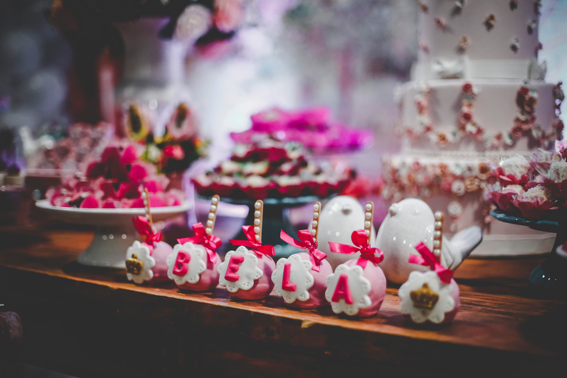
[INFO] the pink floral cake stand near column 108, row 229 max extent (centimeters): 18.8
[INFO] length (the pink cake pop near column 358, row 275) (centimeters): 10.6
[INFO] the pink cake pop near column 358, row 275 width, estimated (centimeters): 5.2
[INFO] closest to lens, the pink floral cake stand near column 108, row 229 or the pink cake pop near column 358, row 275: pink cake pop
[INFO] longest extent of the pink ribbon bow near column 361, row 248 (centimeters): 5.3
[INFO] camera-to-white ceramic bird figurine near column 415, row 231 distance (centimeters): 67.3
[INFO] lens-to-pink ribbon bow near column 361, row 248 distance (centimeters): 58.9
